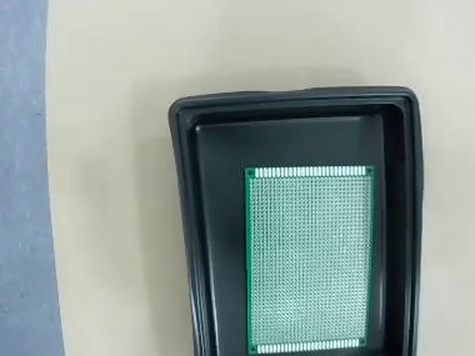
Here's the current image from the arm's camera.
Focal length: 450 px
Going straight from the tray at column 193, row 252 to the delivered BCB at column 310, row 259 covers 7.7 cm.
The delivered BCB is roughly 8.0 cm across.
